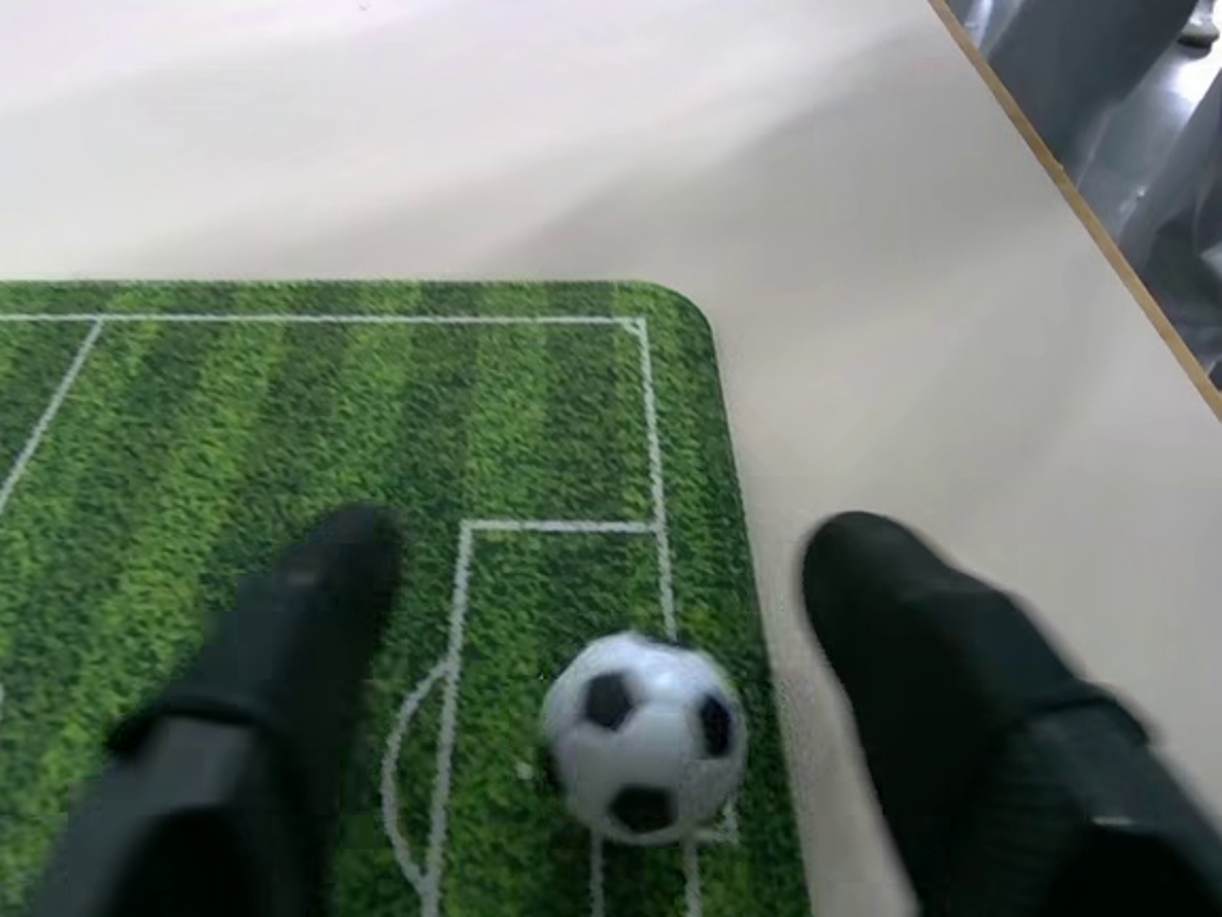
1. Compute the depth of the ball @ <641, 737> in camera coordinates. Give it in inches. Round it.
4 inches.
